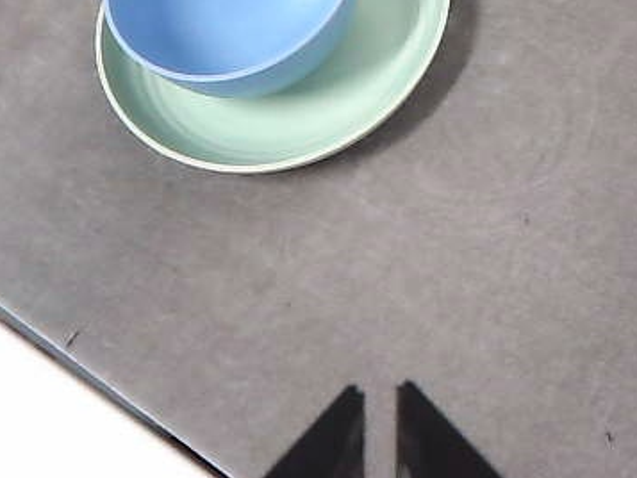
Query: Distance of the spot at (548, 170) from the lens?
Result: Around 39.2 cm
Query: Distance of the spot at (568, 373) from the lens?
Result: Around 35.8 cm
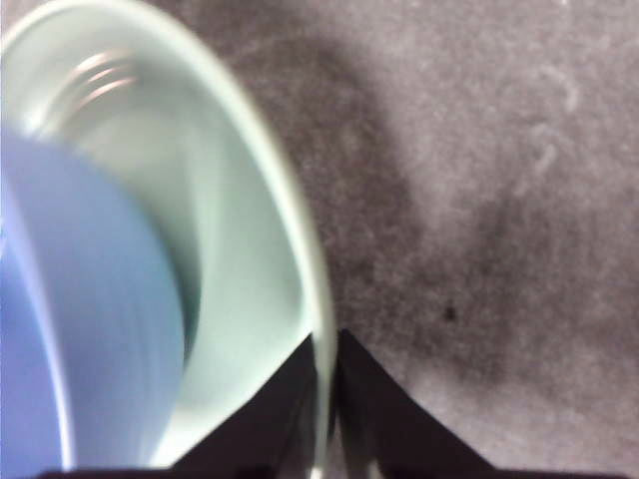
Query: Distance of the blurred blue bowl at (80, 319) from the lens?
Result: Around 9.8 cm
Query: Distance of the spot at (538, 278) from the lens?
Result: Around 10.3 cm
